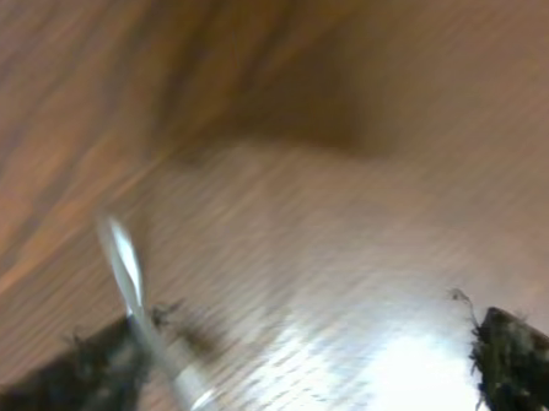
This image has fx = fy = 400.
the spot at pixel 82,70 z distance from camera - 162mm.
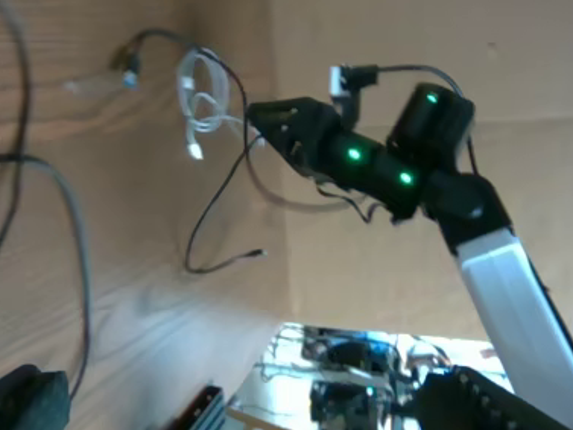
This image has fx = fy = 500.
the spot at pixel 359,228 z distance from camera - 960mm.
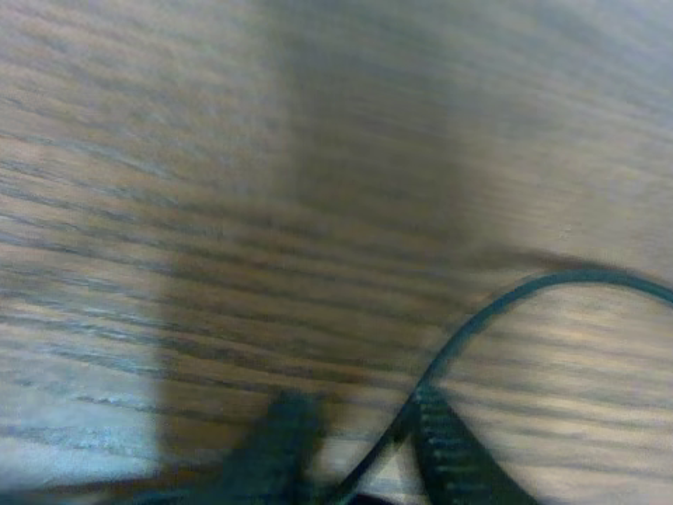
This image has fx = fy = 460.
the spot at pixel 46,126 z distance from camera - 112mm.
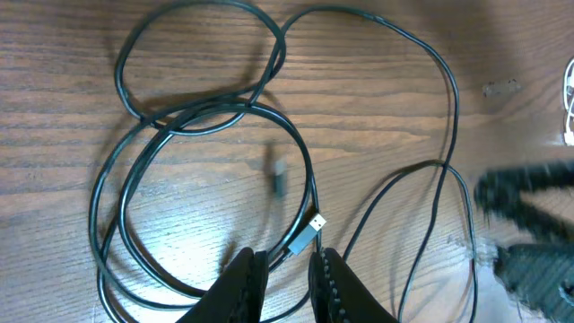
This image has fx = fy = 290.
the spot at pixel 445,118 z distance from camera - 329mm.
